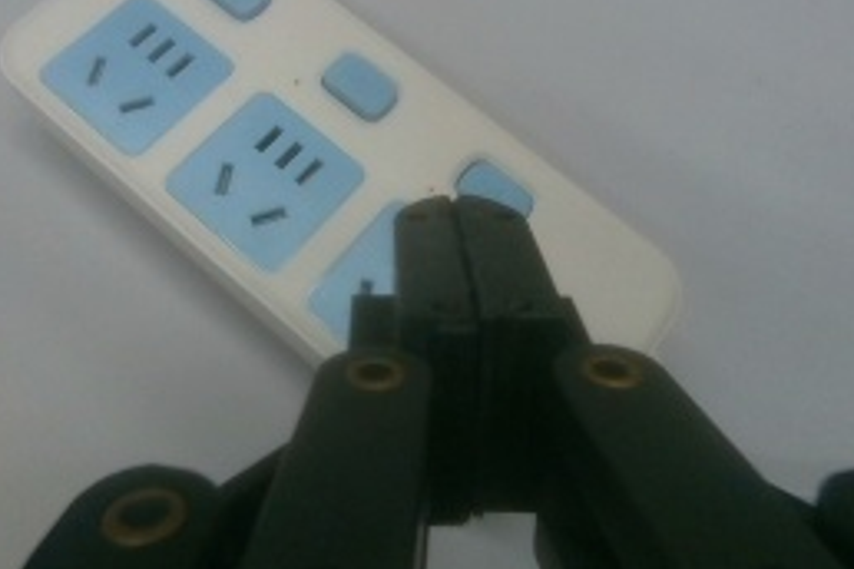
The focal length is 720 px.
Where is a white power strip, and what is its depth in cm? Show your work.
Position in the image: (233, 143)
Edge pixels: (244, 302), (425, 70)
Apparent size = sqrt((425 - 244)^2 + (302 - 70)^2) = 294 px
Actual size: about 7.2 cm
Depth = focal length * actual size / apparent size = 720 * 7.2 / 294 = 17.6 cm
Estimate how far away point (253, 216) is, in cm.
16.2
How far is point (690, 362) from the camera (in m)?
0.191
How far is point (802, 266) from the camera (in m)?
0.203
